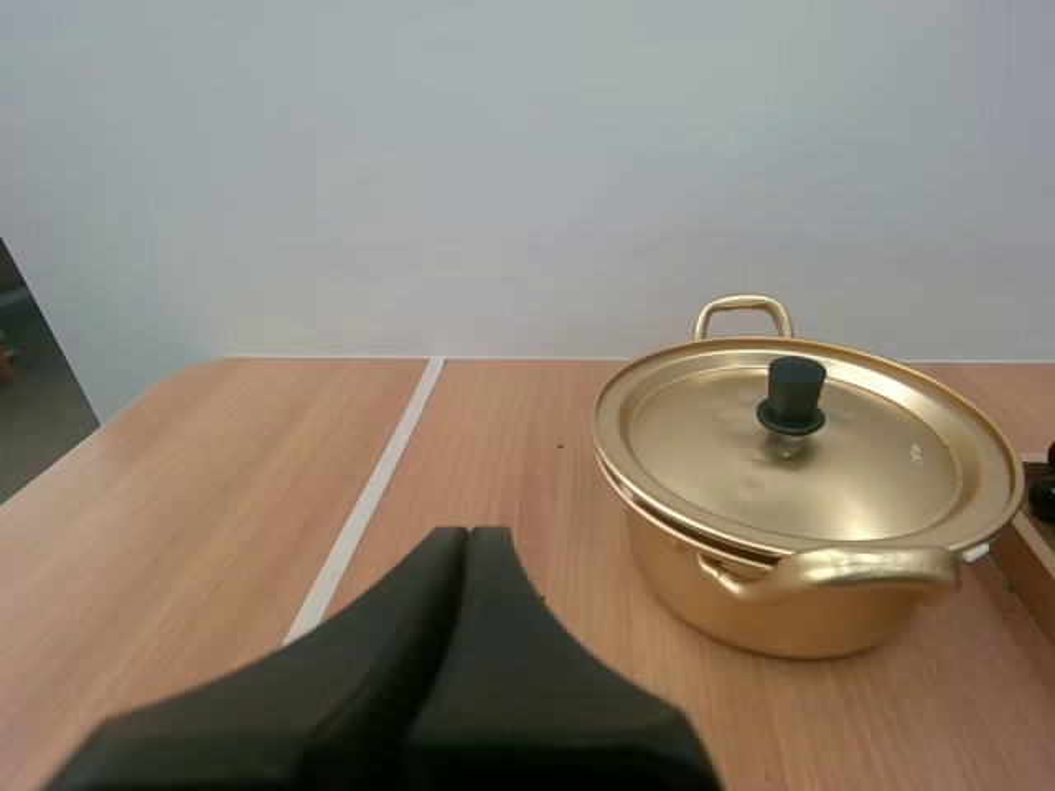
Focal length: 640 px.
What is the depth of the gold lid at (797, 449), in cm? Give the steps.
Actual size ≈ 16.8 cm
Endpoints: (628, 365), (984, 541)
Apparent size = √((984 − 628)² + (541 − 365)²) = 397 px
Depth = focal length × actual size / apparent size = 640 × 16.8 / 397 = 27.1 cm
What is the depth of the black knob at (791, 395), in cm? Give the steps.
Actual size ≈ 3.3 cm
Endpoints: (791, 356), (791, 435)
Apparent size = 435 − 356 = 79 px
Depth = focal length × actual size / apparent size = 640 × 3.3 / 79 = 26.7 cm
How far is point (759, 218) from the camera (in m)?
0.43
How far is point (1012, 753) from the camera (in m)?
0.22
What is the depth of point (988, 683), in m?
0.25
